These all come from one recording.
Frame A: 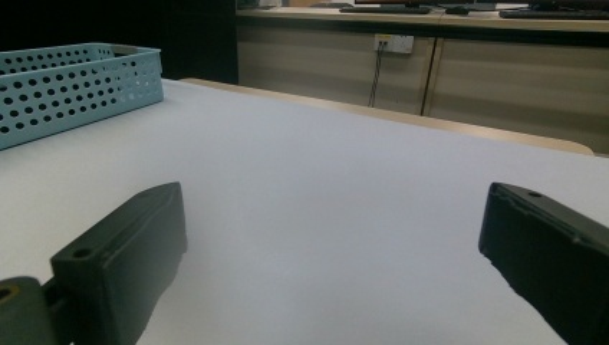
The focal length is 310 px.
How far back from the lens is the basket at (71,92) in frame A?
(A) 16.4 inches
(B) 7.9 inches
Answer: (A)
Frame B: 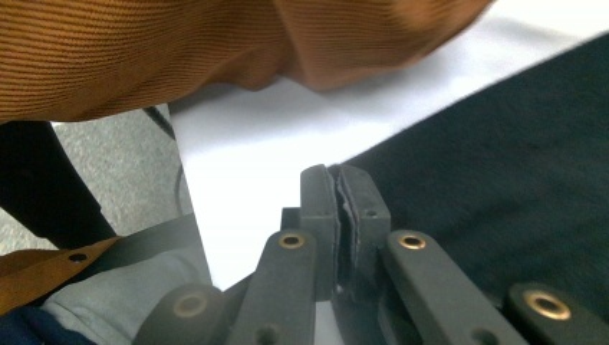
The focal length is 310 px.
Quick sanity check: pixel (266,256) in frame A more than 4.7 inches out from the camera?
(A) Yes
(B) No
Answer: (A)
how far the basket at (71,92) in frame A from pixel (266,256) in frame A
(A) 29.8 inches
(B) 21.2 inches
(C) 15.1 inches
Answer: (C)
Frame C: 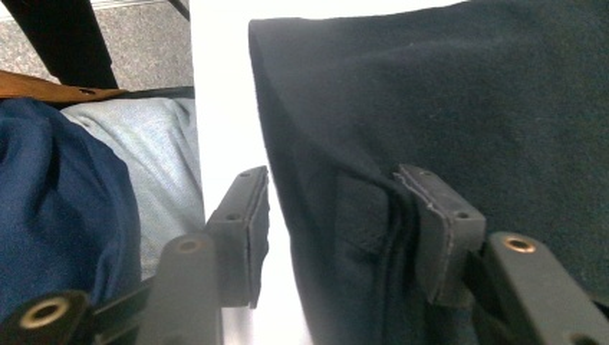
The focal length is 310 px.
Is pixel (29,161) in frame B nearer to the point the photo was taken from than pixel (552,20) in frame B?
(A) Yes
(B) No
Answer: (B)
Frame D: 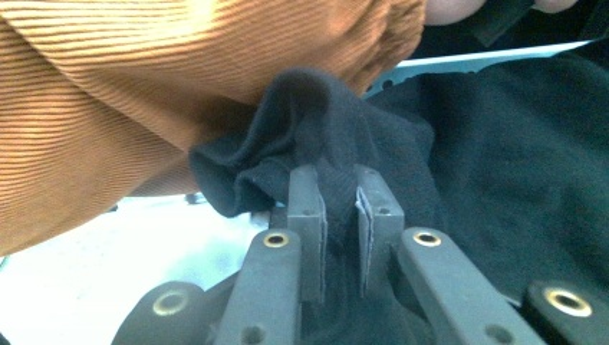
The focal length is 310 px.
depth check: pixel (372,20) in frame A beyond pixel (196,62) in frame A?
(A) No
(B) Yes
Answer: (A)
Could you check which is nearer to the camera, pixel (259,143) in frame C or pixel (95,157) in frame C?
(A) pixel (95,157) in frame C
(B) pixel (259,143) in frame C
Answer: (B)
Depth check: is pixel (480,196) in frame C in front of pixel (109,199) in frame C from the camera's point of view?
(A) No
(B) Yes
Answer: (B)
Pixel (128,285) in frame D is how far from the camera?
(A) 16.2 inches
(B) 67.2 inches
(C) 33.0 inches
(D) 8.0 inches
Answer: (D)
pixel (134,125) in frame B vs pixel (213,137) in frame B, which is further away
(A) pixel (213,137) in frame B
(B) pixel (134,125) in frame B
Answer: (B)
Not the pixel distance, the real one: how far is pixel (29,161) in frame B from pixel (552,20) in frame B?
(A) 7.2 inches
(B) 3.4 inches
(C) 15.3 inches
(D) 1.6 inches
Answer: (C)
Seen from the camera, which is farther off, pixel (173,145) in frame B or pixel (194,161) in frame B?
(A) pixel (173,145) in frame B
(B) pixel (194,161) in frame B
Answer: (A)
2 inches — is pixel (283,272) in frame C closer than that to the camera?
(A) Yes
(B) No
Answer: (B)
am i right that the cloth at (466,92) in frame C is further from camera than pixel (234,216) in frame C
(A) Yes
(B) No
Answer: (A)
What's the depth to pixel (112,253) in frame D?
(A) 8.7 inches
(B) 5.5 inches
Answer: (A)
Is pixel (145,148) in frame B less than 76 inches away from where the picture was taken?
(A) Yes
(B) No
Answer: (A)
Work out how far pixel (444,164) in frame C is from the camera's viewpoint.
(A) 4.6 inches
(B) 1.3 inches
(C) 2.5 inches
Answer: (A)
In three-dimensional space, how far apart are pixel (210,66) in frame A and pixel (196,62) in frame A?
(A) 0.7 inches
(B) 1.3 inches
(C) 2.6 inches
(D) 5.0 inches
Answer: (C)
